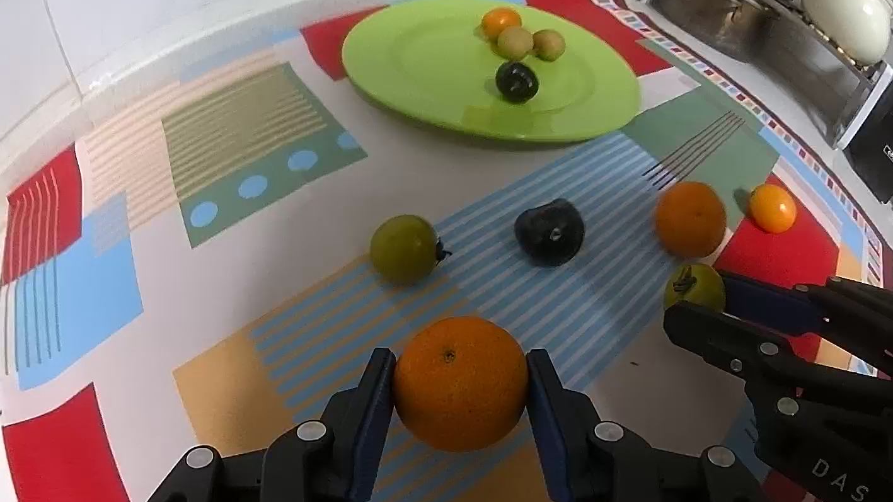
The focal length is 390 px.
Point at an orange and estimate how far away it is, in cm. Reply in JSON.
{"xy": [461, 383], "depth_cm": 9.4}
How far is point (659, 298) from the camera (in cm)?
17.0
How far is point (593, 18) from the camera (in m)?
0.360
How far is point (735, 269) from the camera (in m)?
0.186
